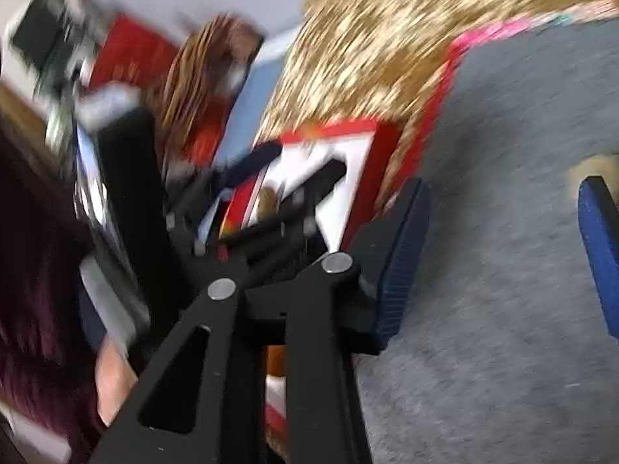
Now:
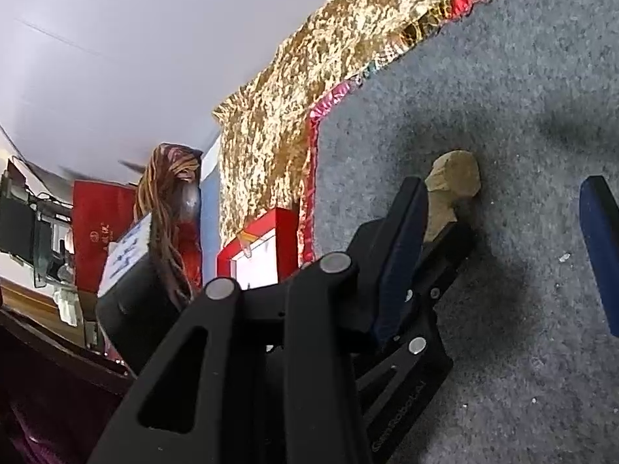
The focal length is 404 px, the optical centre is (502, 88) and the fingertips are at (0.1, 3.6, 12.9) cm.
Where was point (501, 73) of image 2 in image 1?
out of view
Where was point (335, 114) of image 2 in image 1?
[495, 47]
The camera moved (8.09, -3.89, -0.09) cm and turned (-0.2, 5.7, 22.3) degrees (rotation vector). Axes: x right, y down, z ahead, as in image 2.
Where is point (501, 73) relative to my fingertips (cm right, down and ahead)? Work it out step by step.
In image 1: out of view, so can't triangulate
Depth by eye ≈ 19.1 cm
Right of the camera = (x - centre x) × depth / focal length = (501 - 502) × 19.1 / 404 = 0.0 cm
Down from the camera = (y - centre y) × depth / focal length = (73 - 88) × 19.1 / 404 = -0.7 cm
From the fingertips = (right, down, depth) - fingertips = (0.0, -0.7, 19.1) - (0.1, 3.6, 12.9) = (-0.1, -4.3, 6.2) cm
Between the fingers? no
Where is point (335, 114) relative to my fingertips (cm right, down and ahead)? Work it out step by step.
In image 1: (495, 47)
Lens distortion: too large to triangulate
Depth by eye ≈ 27.9 cm
Right of the camera ≈ -12.3 cm
Down from the camera ≈ 1.9 cm
From the fingertips = (right, down, depth) - fingertips = (-12.3, 1.9, 27.9) - (0.1, 3.6, 12.9) = (-12.4, -1.7, 15.0) cm
Between the fingers? no
